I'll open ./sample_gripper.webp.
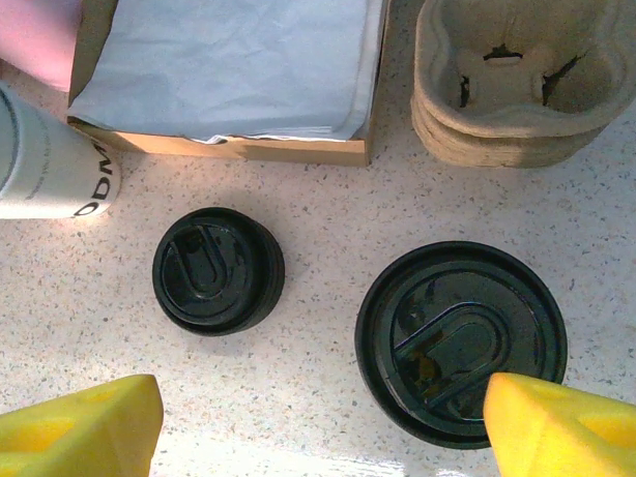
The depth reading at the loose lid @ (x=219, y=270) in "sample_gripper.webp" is 263mm.
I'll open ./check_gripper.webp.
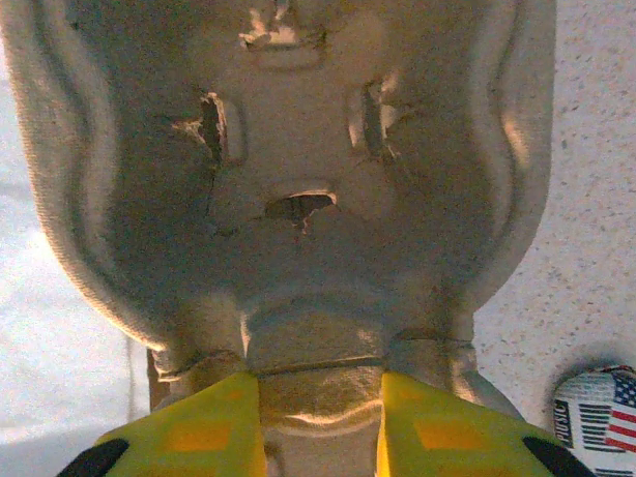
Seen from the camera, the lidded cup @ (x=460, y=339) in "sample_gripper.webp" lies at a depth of 163mm.
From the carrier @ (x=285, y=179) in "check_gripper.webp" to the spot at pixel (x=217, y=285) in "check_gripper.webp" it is 40mm.
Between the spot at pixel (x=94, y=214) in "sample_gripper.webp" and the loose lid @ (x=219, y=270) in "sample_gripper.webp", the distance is 140mm.
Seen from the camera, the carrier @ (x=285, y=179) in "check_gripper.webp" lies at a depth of 118mm.
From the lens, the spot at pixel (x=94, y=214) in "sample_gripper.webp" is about 328mm away.
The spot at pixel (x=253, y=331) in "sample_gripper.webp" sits 299mm from the camera.
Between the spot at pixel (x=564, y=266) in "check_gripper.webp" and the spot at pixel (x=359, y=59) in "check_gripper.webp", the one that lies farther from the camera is the spot at pixel (x=564, y=266) in "check_gripper.webp".
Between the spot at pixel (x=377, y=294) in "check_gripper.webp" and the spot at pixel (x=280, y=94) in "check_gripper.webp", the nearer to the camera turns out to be the spot at pixel (x=377, y=294) in "check_gripper.webp".
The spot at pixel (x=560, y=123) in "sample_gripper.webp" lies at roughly 190mm from the camera.
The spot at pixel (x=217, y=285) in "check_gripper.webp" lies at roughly 92mm from the camera.
